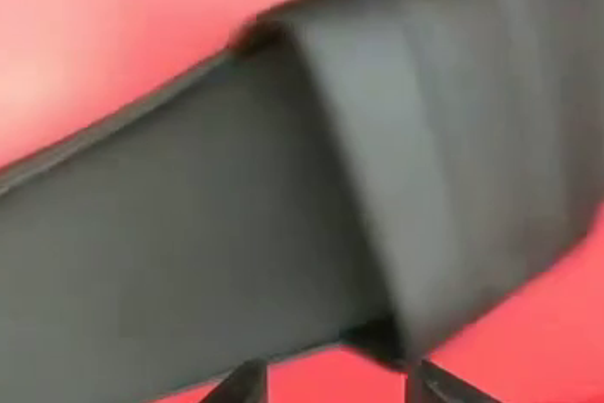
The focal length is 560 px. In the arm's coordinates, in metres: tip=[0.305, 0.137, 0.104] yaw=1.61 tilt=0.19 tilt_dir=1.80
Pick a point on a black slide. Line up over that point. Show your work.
Black slide: pixel (320, 200)
Spot straight below the gripper: (267, 256)
Error right in the picture ≈ 0.019 m
Error up in the picture ≈ 0.019 m
Picture right, in the arm's axes = (cos(yaw), sin(yaw)) = (cos(1.61), sin(1.61)) = (-0.039, 0.999)
Picture up, in the arm's axes = (-sin(yaw), cos(yaw)) = (-0.999, -0.039)
Move = error right * picture right + error up * picture up = 0.019 * (-0.039, 0.999) + 0.019 * (-0.999, -0.039) = (-0.020, 0.018) m
Target = tip + move = (0.305, 0.137) + (-0.020, 0.018) = (0.285, 0.155) m
Distance to move = sqrt((-0.020)^2 + 0.018^2) = 0.027 m
Lined up before moving (within 0.02 m)? 0.027 >= 0.02, so no
